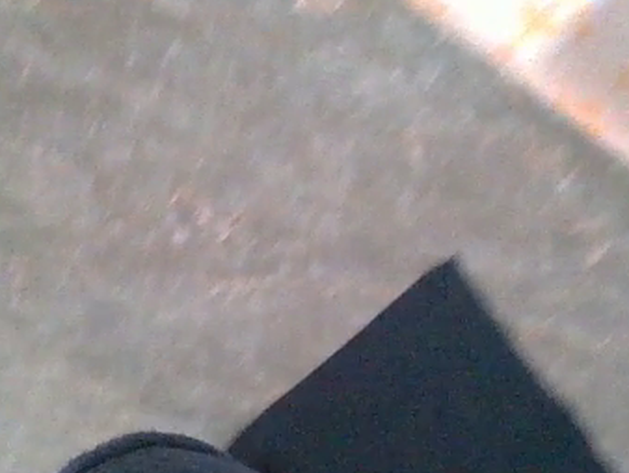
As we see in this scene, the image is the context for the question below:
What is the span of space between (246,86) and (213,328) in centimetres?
14.6

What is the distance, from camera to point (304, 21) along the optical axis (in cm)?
46.3

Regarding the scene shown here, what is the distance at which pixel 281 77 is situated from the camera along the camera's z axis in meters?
0.44

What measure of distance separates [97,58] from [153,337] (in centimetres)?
15.6

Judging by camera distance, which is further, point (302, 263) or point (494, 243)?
point (494, 243)

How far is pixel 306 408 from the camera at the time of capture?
36.7cm

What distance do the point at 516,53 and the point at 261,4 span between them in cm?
18.2

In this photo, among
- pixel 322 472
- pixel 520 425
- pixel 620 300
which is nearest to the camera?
pixel 322 472

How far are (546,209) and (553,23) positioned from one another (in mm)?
122

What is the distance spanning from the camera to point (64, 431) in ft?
1.04

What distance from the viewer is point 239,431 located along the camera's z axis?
13.79 inches

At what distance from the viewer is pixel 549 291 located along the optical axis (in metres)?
0.46

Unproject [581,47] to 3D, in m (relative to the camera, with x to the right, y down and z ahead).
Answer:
(0.173, -0.122, 0.510)

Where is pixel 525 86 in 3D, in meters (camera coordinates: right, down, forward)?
(0.141, -0.099, 0.520)

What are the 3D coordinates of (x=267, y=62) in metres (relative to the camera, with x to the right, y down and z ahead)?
(-0.029, -0.101, 0.440)

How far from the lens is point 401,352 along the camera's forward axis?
402mm

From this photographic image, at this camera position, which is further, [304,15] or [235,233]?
[304,15]

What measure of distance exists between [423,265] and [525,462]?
0.408ft

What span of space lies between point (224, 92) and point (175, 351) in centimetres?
15.3

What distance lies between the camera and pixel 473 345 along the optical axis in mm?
423

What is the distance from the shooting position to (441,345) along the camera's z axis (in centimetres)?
41.5

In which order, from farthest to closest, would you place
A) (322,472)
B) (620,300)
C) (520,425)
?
(620,300)
(520,425)
(322,472)

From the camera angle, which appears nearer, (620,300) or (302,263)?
(302,263)
